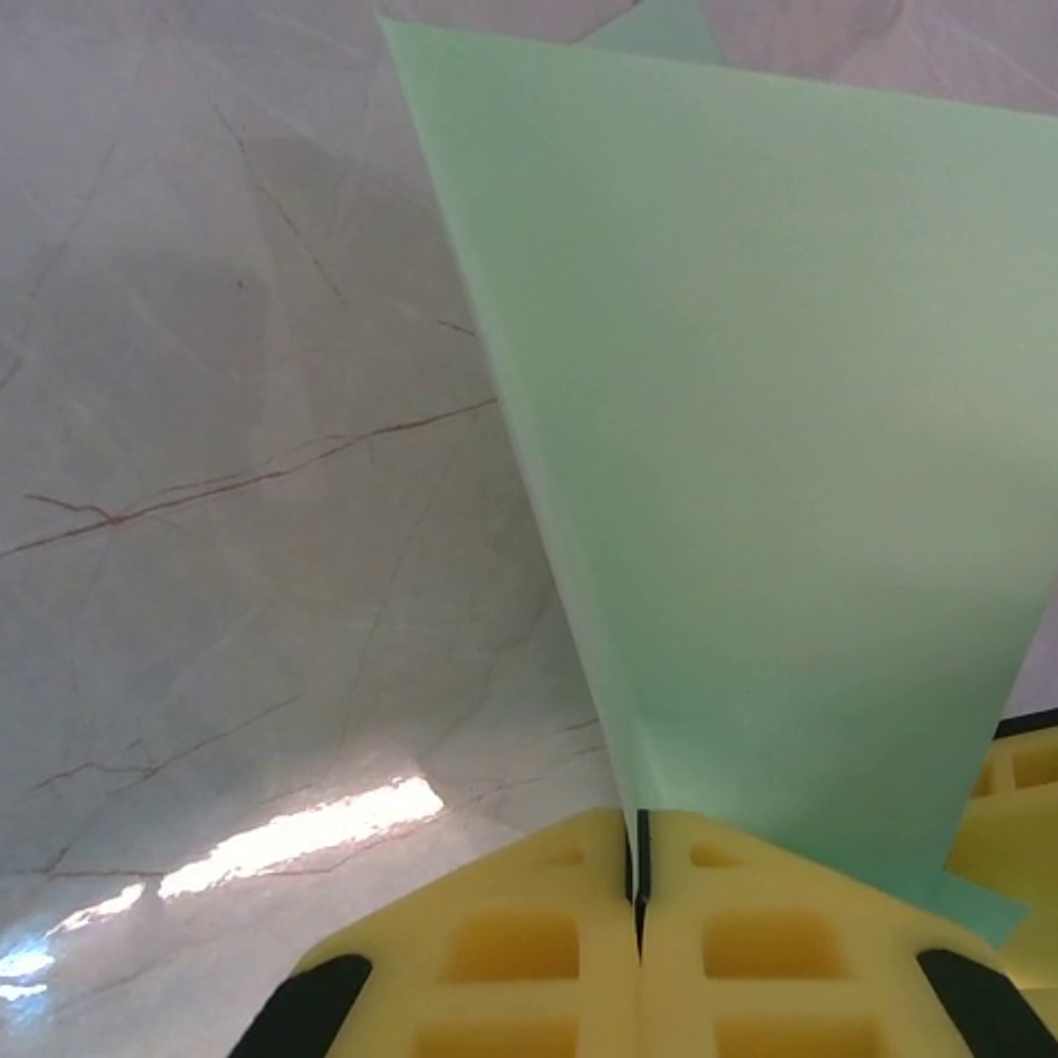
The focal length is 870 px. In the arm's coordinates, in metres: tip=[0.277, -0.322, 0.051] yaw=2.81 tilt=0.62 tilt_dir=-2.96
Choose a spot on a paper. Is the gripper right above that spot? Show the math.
Paper: pixel (814, 331)
Where the gripper would land: (513, 751)
Error right in the image ≈ 0.026 m
Error up in the image ≈ 0.056 m
Image right, in the arm's axes = (cos(yaw), sin(yaw)) = (cos(2.81), sin(2.81)) = (-0.946, 0.326)
Image up, in the arm's axes = (-sin(yaw), cos(yaw)) = (-0.326, -0.946)
Move = error right · image right + error up · image up = 0.026 · (-0.946, 0.326) + 0.056 · (-0.326, -0.946) = (-0.043, -0.044) m
Target = tip + move = (0.277, -0.322) + (-0.043, -0.044) = (0.234, -0.366) m
Distance to move = √((-0.043)² + (-0.044)²) = 0.062 m
Lined up (within 0.02 m)? 0.062 ≥ 0.02, so no
